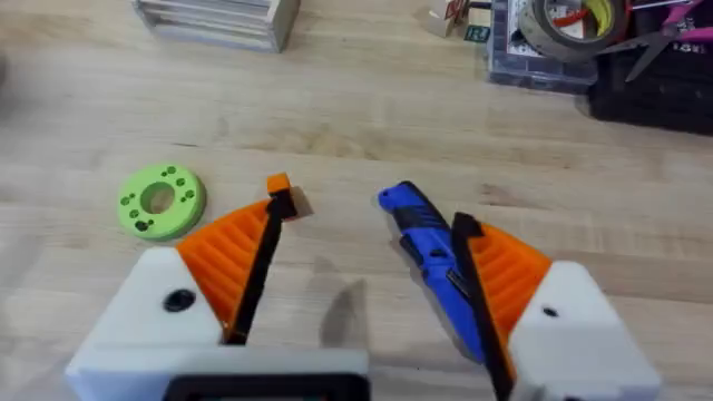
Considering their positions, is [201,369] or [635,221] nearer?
[201,369]

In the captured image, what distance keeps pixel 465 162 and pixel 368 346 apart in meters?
0.238

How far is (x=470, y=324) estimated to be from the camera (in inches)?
14.79

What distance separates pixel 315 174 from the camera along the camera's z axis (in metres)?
0.477

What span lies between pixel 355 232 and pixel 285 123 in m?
0.165

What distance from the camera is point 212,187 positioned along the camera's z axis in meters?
0.470

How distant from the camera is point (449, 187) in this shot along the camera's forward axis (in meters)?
0.473

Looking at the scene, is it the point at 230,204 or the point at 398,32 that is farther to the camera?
the point at 398,32

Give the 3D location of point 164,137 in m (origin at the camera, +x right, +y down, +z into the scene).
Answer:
(-0.238, -0.069, 0.493)

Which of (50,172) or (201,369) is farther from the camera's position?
(50,172)

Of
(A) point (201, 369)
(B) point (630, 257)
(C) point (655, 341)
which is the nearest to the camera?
(A) point (201, 369)

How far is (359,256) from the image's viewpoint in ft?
1.448

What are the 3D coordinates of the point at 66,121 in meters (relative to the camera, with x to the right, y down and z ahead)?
(-0.362, -0.089, 0.500)

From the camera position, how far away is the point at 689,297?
0.429m

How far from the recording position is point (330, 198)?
0.466 metres

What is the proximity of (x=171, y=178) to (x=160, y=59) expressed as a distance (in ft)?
0.620

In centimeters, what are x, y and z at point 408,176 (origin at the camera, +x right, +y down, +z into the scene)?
(5.5, -2.1, 47.8)

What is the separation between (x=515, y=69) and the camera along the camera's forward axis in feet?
1.633

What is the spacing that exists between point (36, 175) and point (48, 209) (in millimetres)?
50

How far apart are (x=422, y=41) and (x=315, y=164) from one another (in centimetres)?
23.1

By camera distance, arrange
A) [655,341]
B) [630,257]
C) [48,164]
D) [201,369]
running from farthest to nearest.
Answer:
[48,164] > [630,257] > [655,341] > [201,369]

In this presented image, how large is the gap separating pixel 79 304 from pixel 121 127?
21.1cm

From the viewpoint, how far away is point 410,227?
42.0 cm
